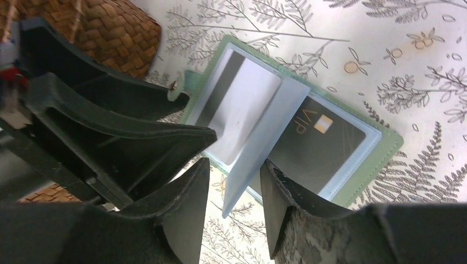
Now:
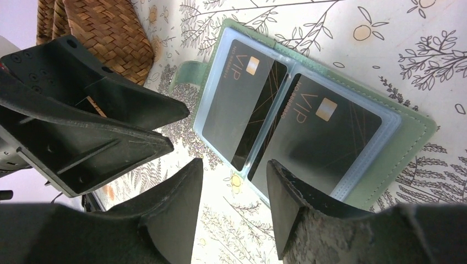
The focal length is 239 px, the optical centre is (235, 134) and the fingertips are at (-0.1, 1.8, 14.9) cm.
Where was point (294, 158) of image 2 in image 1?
[290, 161]
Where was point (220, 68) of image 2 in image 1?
[218, 79]
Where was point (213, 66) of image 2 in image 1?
[212, 76]
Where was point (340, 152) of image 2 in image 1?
[331, 158]
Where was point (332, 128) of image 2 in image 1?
[327, 139]
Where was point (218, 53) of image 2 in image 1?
[218, 64]
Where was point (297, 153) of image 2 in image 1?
[293, 157]
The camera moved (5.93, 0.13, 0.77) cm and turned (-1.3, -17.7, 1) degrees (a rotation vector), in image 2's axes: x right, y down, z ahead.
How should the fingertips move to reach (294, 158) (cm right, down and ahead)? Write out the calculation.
In image 1: (290, 161)
Lens distortion: small
Without the rotation = (290, 161) rotated by (1.3, 17.7, -1) degrees = (377, 157)
Shift in x = 377 - 294 = 83 px
Pixels from centre = 377 - 235 = 142 px
Depth = (focal length * move right - pixels from centre * move ahead) / shift = (239 * 5.93 - 142 * 0.77) / 83 = (1417.27 - 109.34) / 83 = 1307.93 / 83 = 15.8 cm
Right of the camera = (x - centre x) * depth / focal length = (294 - 235) * 15.8 / 239 = 3.9 cm
Down from the camera = (y - centre y) * depth / focal length = (158 - 134) * 15.8 / 239 = 1.6 cm
From the fingertips = (right, down, depth) - fingertips = (3.9, 1.6, 15.8) - (-0.1, 1.8, 14.9) = (4.0, -0.2, 0.9) cm
Between the fingers? maybe
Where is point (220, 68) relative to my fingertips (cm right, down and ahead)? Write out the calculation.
In image 1: (218, 79)
Lens distortion: small
Without the rotation = (218, 79) rotated by (1.3, 17.7, -1) degrees = (292, 71)
Shift in x = 292 - 220 = 72 px
Pixels from centre = 292 - 235 = 57 px
Depth = (focal length * move right - pixels from centre * move ahead) / shift = (239 * 5.93 - 57 * 0.77) / 72 = (1417.27 - 43.89) / 72 = 1373.38 / 72 = 19.1 cm
Right of the camera = (x - centre x) * depth / focal length = (220 - 235) * 19.1 / 239 = -1.2 cm
Down from the camera = (y - centre y) * depth / focal length = (68 - 134) * 19.1 / 239 = -5.3 cm
From the fingertips = (right, down, depth) - fingertips = (-1.2, -5.3, 19.1) - (-0.1, 1.8, 14.9) = (-1.1, -7.1, 4.2) cm
Between the fingers? no
